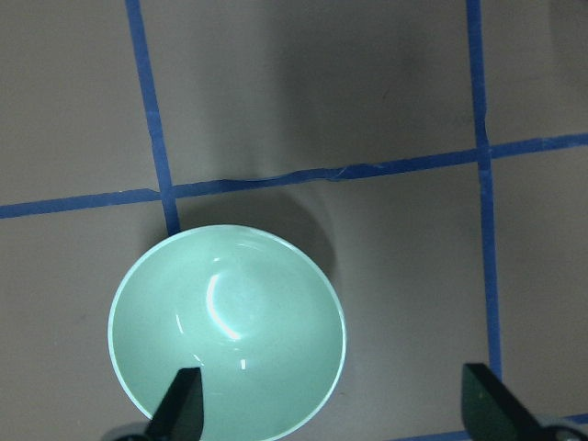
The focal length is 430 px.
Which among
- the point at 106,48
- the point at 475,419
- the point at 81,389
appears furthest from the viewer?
the point at 81,389

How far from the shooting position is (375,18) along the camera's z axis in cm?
30.3

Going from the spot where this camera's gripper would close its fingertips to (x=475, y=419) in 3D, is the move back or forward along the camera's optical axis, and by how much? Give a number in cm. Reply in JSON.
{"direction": "back", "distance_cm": 2.7}

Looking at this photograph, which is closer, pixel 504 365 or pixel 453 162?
pixel 453 162

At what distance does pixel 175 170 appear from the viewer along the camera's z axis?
317 millimetres

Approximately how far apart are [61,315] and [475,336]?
1.089ft

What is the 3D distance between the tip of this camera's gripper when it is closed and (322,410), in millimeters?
219

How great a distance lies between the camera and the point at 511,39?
0.307m

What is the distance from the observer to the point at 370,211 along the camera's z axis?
32.7cm

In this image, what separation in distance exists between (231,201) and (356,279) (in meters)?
0.114

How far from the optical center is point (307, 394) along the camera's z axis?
291 mm

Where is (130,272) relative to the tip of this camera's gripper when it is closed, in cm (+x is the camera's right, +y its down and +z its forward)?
(-11.1, -2.8, 9.3)

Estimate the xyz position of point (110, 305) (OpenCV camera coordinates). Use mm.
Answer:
(-146, 65, 334)

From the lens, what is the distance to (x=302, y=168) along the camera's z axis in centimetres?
32.0

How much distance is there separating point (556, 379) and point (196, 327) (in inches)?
11.84

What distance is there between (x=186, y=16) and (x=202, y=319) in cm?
22.0

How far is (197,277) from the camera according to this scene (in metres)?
0.315

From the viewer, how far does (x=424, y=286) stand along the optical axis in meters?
0.339

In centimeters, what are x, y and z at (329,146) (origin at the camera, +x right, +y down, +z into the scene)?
(2.5, -5.6, 31.7)

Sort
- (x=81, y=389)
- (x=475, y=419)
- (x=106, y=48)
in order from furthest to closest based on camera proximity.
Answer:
(x=81, y=389) > (x=106, y=48) > (x=475, y=419)

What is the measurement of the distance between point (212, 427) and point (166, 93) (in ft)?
0.775

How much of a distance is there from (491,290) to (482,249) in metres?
0.035

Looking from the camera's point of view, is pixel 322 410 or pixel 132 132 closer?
pixel 132 132

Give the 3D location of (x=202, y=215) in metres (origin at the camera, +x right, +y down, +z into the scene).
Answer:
(-0.071, -0.005, 0.324)

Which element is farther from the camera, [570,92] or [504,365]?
[504,365]

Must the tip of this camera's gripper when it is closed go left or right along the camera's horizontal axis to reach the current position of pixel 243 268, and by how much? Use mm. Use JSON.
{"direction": "left", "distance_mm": 53}

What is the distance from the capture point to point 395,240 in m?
0.332
